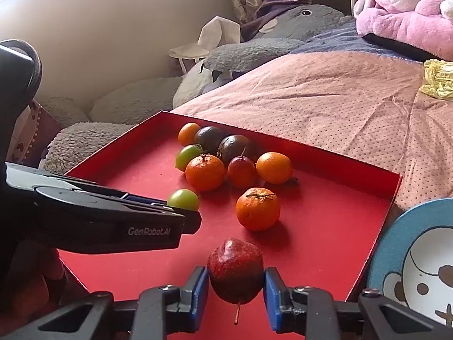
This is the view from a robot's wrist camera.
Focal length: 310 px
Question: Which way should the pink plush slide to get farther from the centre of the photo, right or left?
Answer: Right

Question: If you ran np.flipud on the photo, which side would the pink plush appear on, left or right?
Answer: Right

